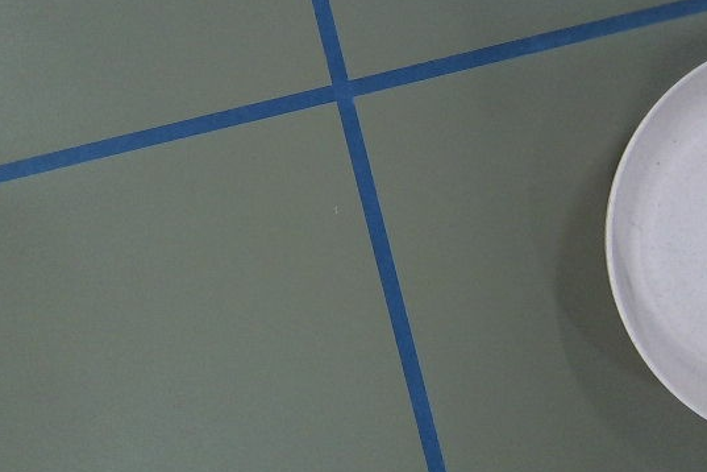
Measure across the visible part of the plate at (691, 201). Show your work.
Actual span ≈ 18.8 cm
Opposite edges: (690, 73), (690, 408)
Apparent span = 408 − 73 = 335 px
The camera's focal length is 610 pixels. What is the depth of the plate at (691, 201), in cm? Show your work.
Depth = focal length × actual span ÷ apparent span = 610 × 18.8 ÷ 335 = 34.2 cm
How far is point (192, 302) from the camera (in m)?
0.361
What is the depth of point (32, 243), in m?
0.359
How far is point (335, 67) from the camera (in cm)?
36.3
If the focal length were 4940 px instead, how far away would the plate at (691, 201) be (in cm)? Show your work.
Depth = focal length × actual span ÷ apparent span = 4940 × 18.8 ÷ 335 = 277.2 cm
